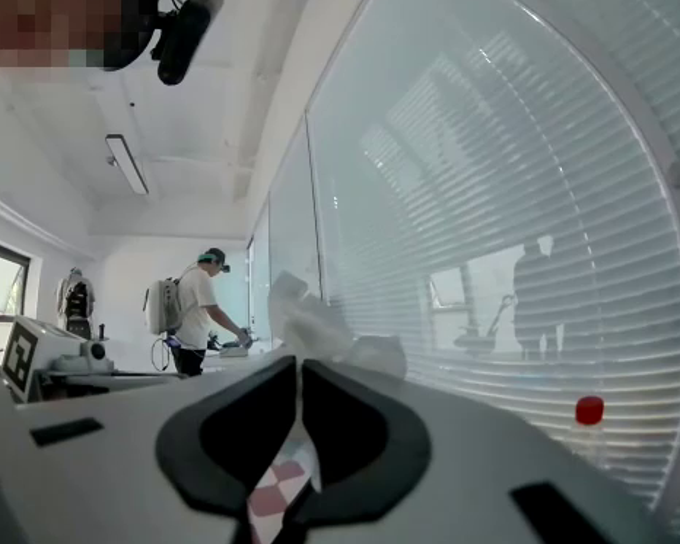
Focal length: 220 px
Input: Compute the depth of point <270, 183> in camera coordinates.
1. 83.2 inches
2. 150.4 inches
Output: 1
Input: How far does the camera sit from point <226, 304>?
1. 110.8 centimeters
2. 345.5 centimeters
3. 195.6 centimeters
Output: 2
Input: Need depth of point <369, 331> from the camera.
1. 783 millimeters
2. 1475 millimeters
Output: 1
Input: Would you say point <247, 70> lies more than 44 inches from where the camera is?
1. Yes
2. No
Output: 1
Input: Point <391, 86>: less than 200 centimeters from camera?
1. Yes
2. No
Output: 1
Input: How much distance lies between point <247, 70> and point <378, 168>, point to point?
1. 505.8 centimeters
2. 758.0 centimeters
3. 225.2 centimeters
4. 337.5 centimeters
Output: 3
